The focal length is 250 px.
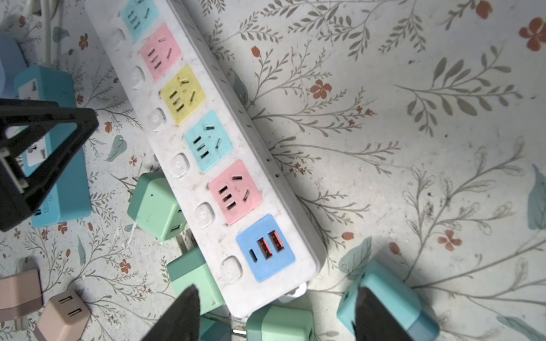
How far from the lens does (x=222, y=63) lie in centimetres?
21.9

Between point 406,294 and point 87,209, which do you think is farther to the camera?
point 87,209

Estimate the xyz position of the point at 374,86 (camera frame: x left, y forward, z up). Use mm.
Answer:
(-71, 174, 56)

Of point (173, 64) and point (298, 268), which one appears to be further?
point (173, 64)

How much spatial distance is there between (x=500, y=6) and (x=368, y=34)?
0.08m

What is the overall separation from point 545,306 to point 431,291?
0.06 m

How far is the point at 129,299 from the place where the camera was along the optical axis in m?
0.27

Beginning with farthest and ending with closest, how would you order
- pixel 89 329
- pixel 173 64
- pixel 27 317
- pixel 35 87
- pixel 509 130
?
pixel 27 317
pixel 89 329
pixel 35 87
pixel 173 64
pixel 509 130

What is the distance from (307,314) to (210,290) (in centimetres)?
7.4

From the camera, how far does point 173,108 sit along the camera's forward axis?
0.20m

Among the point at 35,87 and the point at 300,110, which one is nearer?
the point at 300,110

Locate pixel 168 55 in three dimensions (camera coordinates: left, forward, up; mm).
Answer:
(84, 202, 88)

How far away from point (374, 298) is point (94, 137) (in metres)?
0.31

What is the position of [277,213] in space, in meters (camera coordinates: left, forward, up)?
(-0.003, 0.173, -0.027)

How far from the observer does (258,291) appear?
0.18 m

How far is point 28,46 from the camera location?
1.054ft

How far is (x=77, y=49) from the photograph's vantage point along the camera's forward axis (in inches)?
11.33

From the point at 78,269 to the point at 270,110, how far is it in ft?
0.92

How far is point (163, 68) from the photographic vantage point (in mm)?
204

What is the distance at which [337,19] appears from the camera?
0.595 feet

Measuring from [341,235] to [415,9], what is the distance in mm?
154

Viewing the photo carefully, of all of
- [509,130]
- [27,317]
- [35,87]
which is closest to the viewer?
[509,130]

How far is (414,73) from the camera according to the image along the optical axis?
6.48 inches
